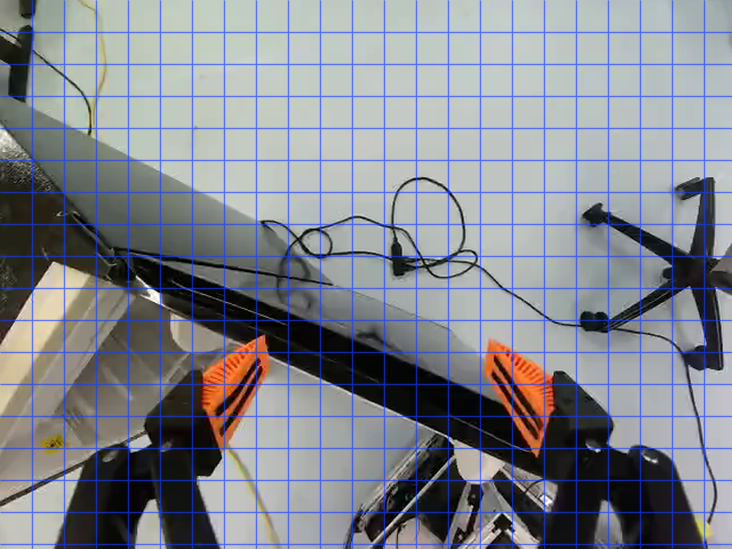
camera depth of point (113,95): 1251 millimetres
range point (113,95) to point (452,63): 1568 millimetres
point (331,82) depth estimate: 1120 millimetres
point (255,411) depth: 1081 millimetres
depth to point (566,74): 1008 millimetres
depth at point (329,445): 1040 millimetres
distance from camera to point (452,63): 1063 millimetres
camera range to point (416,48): 1083 millimetres
